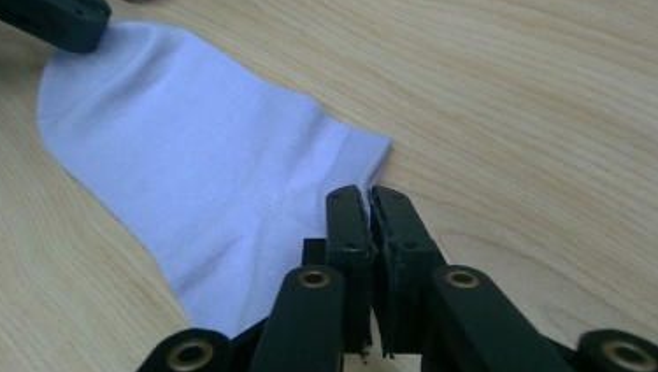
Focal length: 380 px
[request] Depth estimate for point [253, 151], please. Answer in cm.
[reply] 14.0 cm
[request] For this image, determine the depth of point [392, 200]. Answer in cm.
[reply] 9.7 cm
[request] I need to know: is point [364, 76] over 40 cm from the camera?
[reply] no
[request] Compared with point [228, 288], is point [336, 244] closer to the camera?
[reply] yes
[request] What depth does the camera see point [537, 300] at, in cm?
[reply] 11.6 cm
